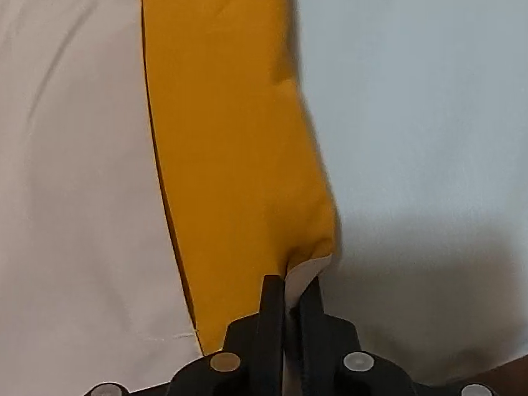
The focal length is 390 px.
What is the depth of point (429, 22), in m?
0.17
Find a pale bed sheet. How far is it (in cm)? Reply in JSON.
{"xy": [504, 43], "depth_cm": 16.2}
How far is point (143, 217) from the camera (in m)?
0.14
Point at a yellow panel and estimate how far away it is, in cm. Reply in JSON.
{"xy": [223, 73], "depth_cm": 13.3}
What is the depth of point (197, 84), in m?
0.13
